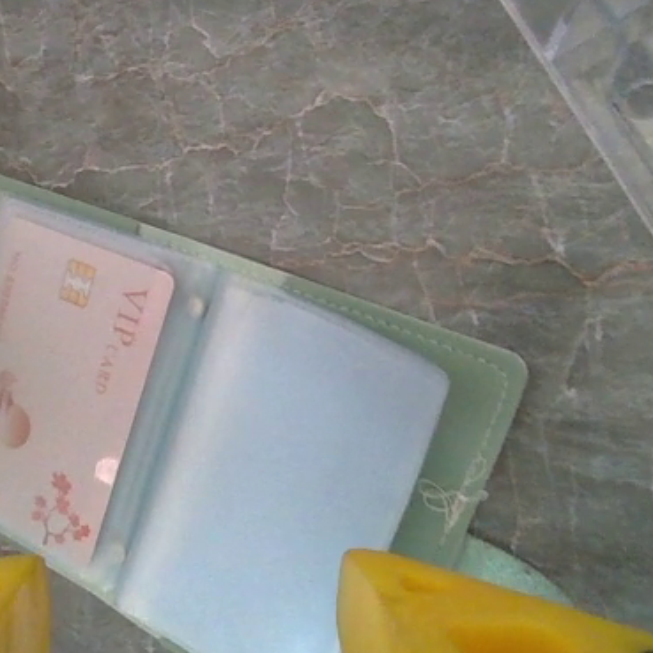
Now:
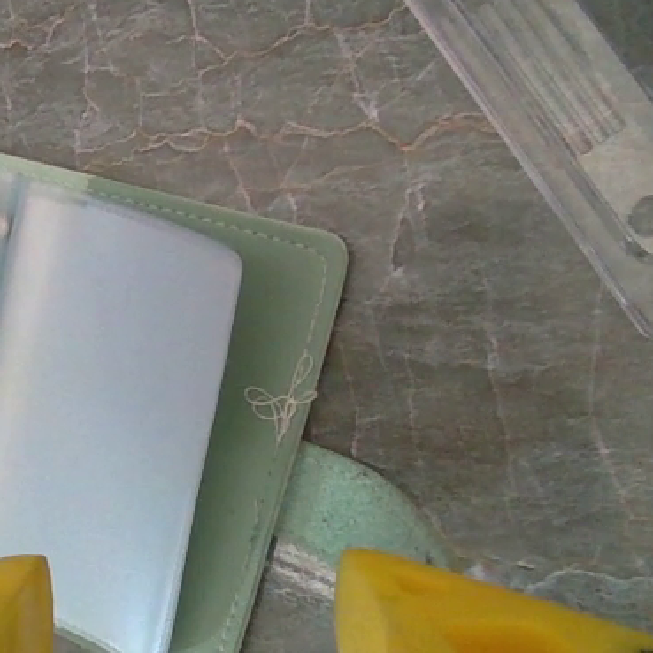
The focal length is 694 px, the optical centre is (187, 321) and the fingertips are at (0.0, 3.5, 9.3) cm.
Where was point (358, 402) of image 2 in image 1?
[521, 504]
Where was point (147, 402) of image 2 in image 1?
[330, 485]
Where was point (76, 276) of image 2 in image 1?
[269, 363]
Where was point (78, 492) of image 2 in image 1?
[251, 554]
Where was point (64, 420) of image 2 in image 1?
[244, 488]
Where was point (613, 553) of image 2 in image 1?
out of view
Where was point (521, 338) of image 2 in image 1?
out of view
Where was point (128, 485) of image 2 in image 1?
[301, 554]
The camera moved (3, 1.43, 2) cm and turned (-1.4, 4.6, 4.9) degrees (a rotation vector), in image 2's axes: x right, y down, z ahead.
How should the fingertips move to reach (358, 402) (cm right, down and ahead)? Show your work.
Match in image 1: (521, 504)
Lens distortion: small
With the camera's turn undone = (521, 504) rotated by (1.4, -4.6, -4.9) degrees = (466, 454)
Shift in x = 466 - 358 = 108 px
Pixels from centre = 466 - 187 = 279 px
Depth = (focal length * move right - pixels from centre * move ahead) / shift = (694 * 3 - 279 * 2) / 108 = (2082 - 558) / 108 = 1524 / 108 = 14.1 cm
Right of the camera = (x - centre x) * depth / focal length = (358 - 187) * 14.1 / 694 = 3.5 cm
Down from the camera = (y - centre y) * depth / focal length = (402 - 321) * 14.1 / 694 = 1.6 cm
Offset = (right, down, depth) - fingertips = (3.5, 1.6, 14.1) - (0.0, 3.5, 9.3) = (3.5, -1.9, 4.8) cm
Between the fingers? no
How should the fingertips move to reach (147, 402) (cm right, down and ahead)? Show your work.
Match in image 1: (330, 485)
Lens distortion: small
With the camera's turn undone = (330, 485) rotated by (1.4, -4.6, -4.9) degrees = (285, 455)
Shift in x = 285 - 147 = 138 px
Pixels from centre = 285 - 187 = 98 px
Depth = (focal length * move right - pixels from centre * move ahead) / shift = (694 * 3 - 98 * 2) / 138 = (2082 - 196) / 138 = 1886 / 138 = 13.7 cm
Right of the camera = (x - centre x) * depth / focal length = (147 - 187) * 13.7 / 694 = -0.8 cm
Down from the camera = (y - centre y) * depth / focal length = (402 - 321) * 13.7 / 694 = 1.6 cm
Offset = (right, down, depth) - fingertips = (-0.8, 1.6, 13.7) - (0.0, 3.5, 9.3) = (-0.8, -1.9, 4.4) cm
Between the fingers? no
